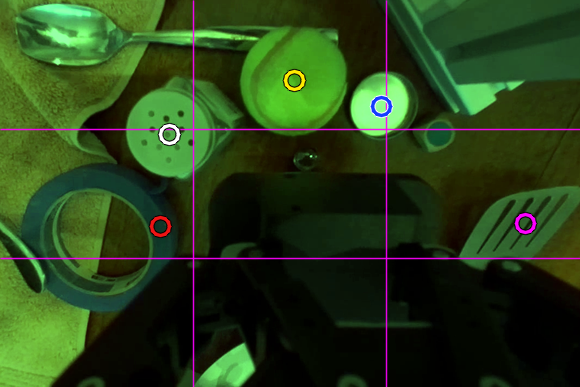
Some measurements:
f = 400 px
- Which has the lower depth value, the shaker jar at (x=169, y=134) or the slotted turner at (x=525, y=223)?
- The shaker jar.
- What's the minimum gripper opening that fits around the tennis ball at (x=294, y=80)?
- 5.9 centimeters.
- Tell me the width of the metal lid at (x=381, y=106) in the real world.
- 4.5 centimeters.
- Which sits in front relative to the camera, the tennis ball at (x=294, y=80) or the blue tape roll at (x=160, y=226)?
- The tennis ball.
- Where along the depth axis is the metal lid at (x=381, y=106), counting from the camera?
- 27.2 centimeters.
